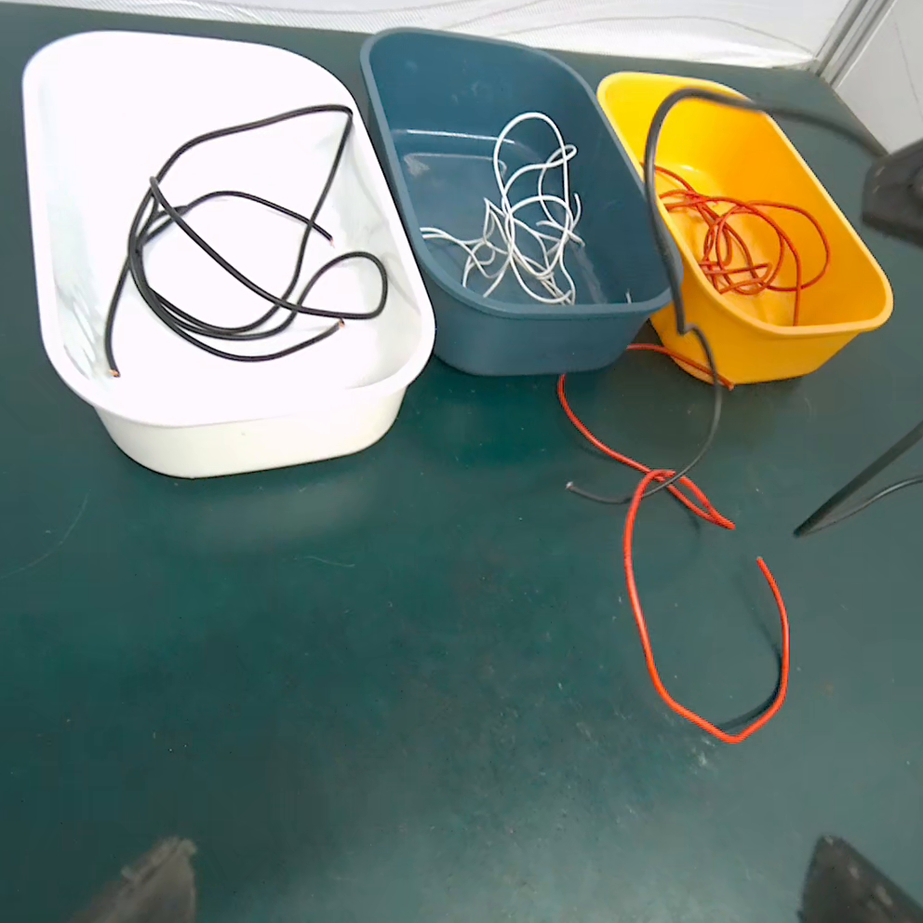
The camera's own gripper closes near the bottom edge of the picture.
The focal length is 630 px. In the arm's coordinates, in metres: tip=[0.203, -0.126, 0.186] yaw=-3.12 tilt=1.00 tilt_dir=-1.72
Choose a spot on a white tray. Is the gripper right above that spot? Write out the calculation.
White tray: at (47, 230)
Where the gripper would land: (370, 899)
Error right in the picture: about -0.162 m
Error up in the picture: about 0.236 m
Picture right, in the arm's axes = (cos(yaw), sin(yaw)) = (cos(-3.12), sin(-3.12)) = (-1.000, -0.022)
Picture up, in the arm's axes = (-sin(yaw), cos(yaw)) = (0.022, -1.000)
Move = error right * picture right + error up * picture up = -0.162 * (-1.000, -0.022) + 0.236 * (0.022, -1.000) = (0.167, -0.232) m
Goal = tip + move = (0.203, -0.126) + (0.167, -0.232) = (0.370, -0.358) m
Distance to move = sqrt(0.167^2 + (-0.232)^2) = 0.286 m
Lined up (within 0.02 m)? 0.286 >= 0.02, so no
